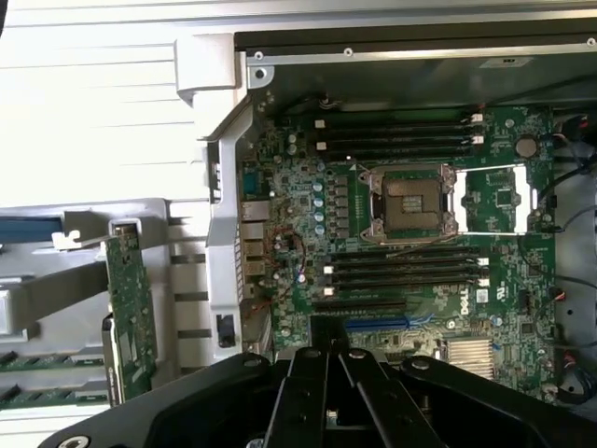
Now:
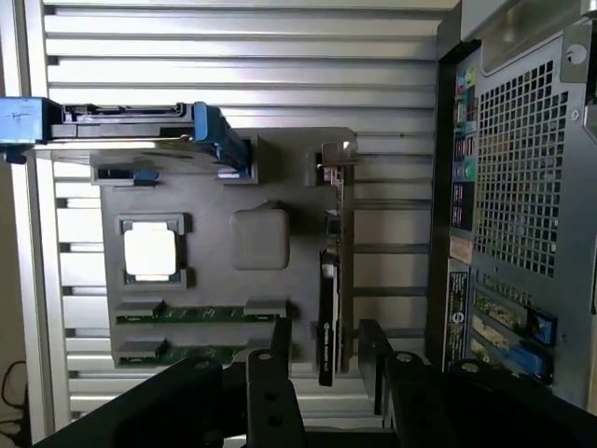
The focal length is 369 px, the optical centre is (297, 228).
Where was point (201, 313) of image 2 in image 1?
[41, 361]
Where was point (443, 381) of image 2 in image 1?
on the gripper
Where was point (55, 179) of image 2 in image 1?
out of view
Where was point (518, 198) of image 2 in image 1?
hidden
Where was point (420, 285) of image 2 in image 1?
hidden
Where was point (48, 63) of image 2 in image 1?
out of view
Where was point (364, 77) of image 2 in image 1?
[171, 154]
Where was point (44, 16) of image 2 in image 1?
out of view
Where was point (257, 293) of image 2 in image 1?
[93, 340]
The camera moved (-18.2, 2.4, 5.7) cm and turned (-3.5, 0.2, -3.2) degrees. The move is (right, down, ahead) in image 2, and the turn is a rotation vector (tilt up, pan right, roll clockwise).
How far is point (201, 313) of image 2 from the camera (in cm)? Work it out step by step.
In image 1: (41, 361)
Lens distortion: small
With the camera's turn undone = (41, 361) rotated by (3.5, -0.2, 3.2) degrees = (38, 322)
Shift in x = 38 - 201 = -163 px
Pixels from centre = 38 - 297 = -259 px
Depth = (focal length × move right - pixels from centre × move ahead) / shift = (369 × (-18.2) - (-259) × 5.7) / (-163) = (-6715.8 - (-1476.3)) / (-163) = -5239.5 / (-163) = 32.1 cm
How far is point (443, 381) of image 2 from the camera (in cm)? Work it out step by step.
In image 1: it moves with the camera, so can't triangulate
Depth by eye ≈ 10.0 cm
